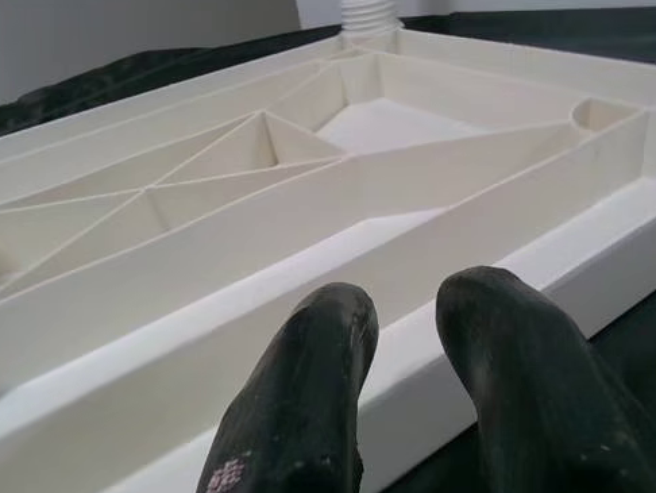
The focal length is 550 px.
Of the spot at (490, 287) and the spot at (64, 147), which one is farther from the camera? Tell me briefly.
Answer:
The spot at (64, 147), it's more distant.
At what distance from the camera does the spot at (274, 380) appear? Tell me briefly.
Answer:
2.7 in from the camera.
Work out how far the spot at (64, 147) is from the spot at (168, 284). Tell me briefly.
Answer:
It's about 6.9 in.
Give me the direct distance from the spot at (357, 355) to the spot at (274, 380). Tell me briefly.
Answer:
0.6 in or so.
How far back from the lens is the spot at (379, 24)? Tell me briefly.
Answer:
It's 20.0 in away.
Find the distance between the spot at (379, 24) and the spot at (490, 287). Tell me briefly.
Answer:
18.8 in
